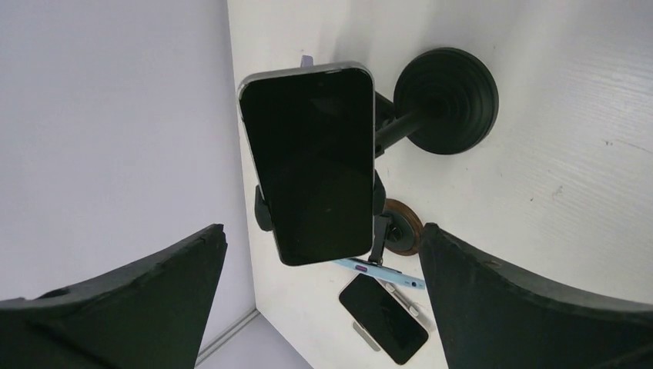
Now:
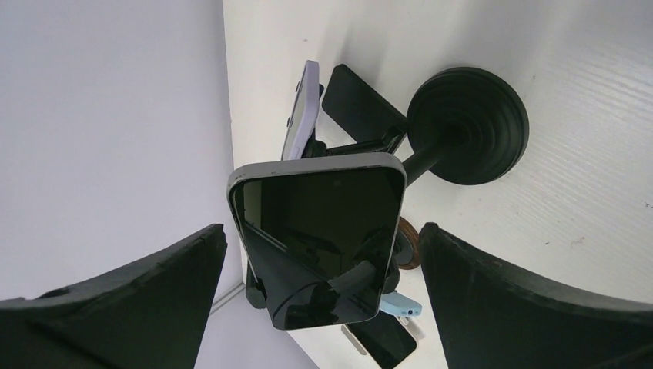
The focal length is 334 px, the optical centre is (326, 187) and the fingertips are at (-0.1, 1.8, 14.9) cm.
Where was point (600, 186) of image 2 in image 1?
[566, 134]
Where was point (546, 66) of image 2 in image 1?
[502, 35]
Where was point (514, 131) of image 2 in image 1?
[485, 96]
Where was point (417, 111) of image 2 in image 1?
[401, 93]
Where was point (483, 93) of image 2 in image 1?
[455, 66]
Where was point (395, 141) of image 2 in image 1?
[385, 123]
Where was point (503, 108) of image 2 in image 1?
[473, 77]
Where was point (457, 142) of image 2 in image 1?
[437, 114]
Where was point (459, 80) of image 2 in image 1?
[433, 58]
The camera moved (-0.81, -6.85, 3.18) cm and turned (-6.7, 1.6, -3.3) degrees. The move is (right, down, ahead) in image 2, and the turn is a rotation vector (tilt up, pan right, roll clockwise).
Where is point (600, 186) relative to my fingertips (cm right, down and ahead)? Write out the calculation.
Same point in image 1: (566, 134)
Lens distortion: small
Corrected for the turn = (566, 134) rotated by (6.7, -1.6, 3.3) degrees = (561, 108)
Shift in y = 108 - 186 = -78 px
Pixels from centre = 108 - 187 = -79 px
Depth = (focal length * move down - pixels from centre * move ahead) / shift = (334 * (-6.85) - (-79) * 3.18) / (-78) = (-2287.9 - (-251.22)) / (-78) = -2036.68 / (-78) = 26.1 cm
Right of the camera ~ 21.7 cm
Down from the camera ~ -0.1 cm
From the fingertips = (right, down, depth) - fingertips = (21.7, -0.1, 26.1) - (-0.1, 1.8, 14.9) = (21.8, -1.9, 11.2) cm
Would the fingertips close on that exact spot? no
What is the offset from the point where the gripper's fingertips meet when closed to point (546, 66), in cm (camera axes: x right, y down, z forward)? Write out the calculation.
Same point in image 1: (502, 35)
Lens distortion: small
Corrected for the turn = (502, 35) rotated by (6.7, -1.6, 3.3) degrees = (510, -1)
Shift in y = -1 - 66 = -67 px
Pixels from centre = -1 - 187 = -188 px
Depth = (focal length * move down - pixels from centre * move ahead) / shift = (334 * (-6.85) - (-188) * 3.18) / (-67) = (-2287.9 - (-597.84)) / (-67) = -1690.06 / (-67) = 25.2 cm
Right of the camera ~ 16.8 cm
Down from the camera ~ -9.3 cm
From the fingertips = (right, down, depth) - fingertips = (16.8, -9.3, 25.2) - (-0.1, 1.8, 14.9) = (16.9, -11.1, 10.3) cm
Would the fingertips close on that exact spot? no
